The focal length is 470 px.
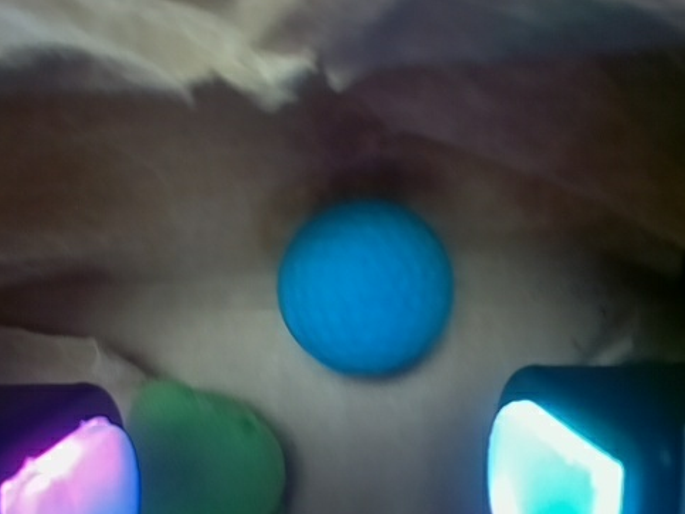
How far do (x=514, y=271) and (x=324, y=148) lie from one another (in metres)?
0.063

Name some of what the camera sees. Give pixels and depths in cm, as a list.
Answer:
- brown paper bag [142, 31]: 4.8 cm
- blue ball [365, 288]: 9.8 cm

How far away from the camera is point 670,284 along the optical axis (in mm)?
126

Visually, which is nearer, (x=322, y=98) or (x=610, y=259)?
(x=322, y=98)

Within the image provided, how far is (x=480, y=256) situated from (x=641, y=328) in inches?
1.77

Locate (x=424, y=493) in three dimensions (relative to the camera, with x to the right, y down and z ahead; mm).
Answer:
(21, 60, 120)

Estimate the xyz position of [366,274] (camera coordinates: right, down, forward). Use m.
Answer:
(0.005, 0.004, 0.098)

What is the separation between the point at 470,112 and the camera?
0.277 ft

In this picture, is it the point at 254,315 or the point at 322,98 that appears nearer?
the point at 322,98

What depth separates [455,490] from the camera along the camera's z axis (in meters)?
0.120

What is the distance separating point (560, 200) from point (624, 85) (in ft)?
0.215

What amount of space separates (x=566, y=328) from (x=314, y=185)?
0.252 ft

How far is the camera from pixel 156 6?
0.049 m

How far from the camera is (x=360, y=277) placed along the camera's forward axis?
0.098m

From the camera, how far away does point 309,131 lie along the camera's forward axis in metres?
0.104

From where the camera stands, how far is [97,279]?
5.15 inches

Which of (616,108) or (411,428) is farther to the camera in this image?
(411,428)

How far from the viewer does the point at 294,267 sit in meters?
0.103
